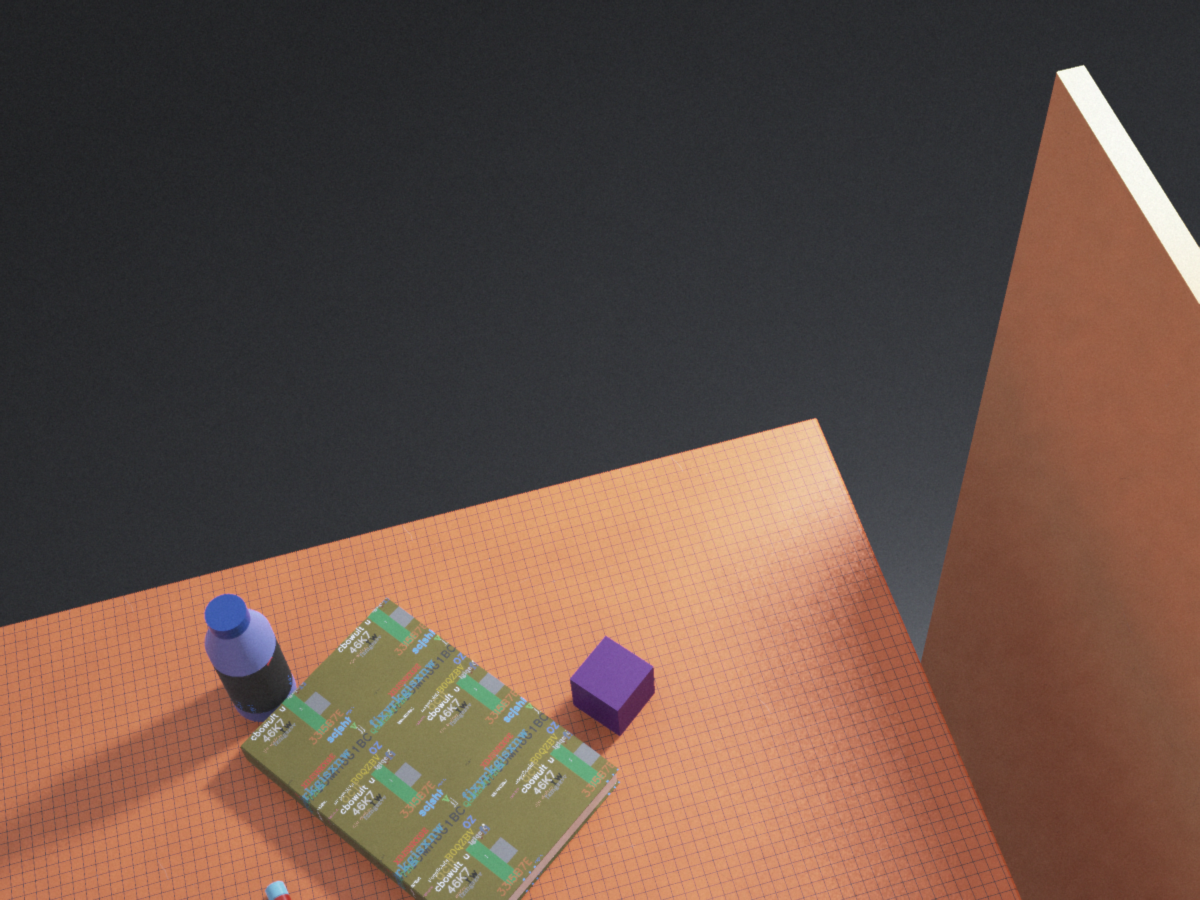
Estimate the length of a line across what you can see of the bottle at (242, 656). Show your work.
Physical size ≈ 4.7 cm
Opposite edges: (216, 670), (276, 640)
Size in pixels = sqrt((276 - 216)^2 + (670 - 640)^2) = 67 px
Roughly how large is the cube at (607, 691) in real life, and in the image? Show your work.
Physical size ≈ 5.7 cm
Opposite edges: (591, 716), (633, 654)
Size in pixels = sqrt((633 - 591)^2 + (716 - 654)^2) = 75 px
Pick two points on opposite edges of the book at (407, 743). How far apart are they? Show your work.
Physical size ≈ 23.5 cm
Opposite edges: (317, 668), (551, 862)
Size in pixels = sqrt((551 - 317)^2 + (862 - 668)^2) = 304 px
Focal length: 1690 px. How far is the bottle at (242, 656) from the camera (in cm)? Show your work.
Distance = focal length * physical size / size in pixels = 1690 * 4.7 / 67 = 118.6 cm
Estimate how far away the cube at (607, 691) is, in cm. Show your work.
Distance = focal length * physical size / size in pixels = 1690 * 5.7 / 75 = 128.4 cm
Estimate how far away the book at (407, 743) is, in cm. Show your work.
Distance = focal length * physical size / size in pixels = 1690 * 23.5 / 304 = 130.6 cm
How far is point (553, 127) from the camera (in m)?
2.568
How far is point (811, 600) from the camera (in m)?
1.326
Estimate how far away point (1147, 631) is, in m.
1.259
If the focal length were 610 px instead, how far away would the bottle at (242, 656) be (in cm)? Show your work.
Distance = focal length * physical size / size in pixels = 610 * 4.7 / 67 = 42.8 cm
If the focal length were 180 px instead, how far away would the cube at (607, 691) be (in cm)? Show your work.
Distance = focal length * physical size / size in pixels = 180 * 5.7 / 75 = 13.7 cm
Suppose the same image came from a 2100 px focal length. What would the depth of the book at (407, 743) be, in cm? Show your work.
Distance = focal length * physical size / size in pixels = 2100 * 23.5 / 304 = 162.3 cm
